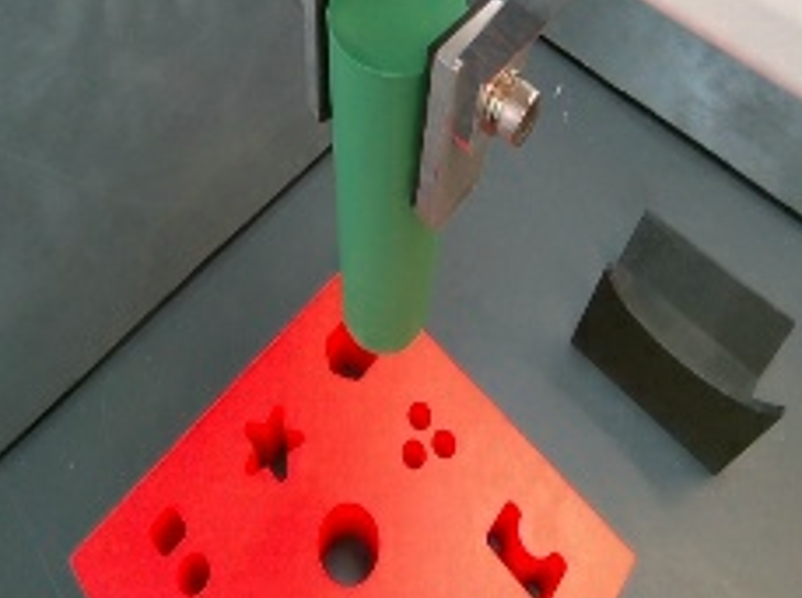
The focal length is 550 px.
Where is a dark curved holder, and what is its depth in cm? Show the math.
Position in the image: (688, 330)
Endpoints: (634, 399), (742, 284)
Size in pixels = sqrt((742 - 634)^2 + (399 - 284)^2) = 158 px
Real size ≈ 12.0 cm
Depth = focal length * real size / size in pixels = 550 * 12.0 / 158 = 41.8 cm
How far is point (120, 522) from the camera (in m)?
0.32
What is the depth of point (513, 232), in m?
0.49
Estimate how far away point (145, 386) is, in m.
0.41
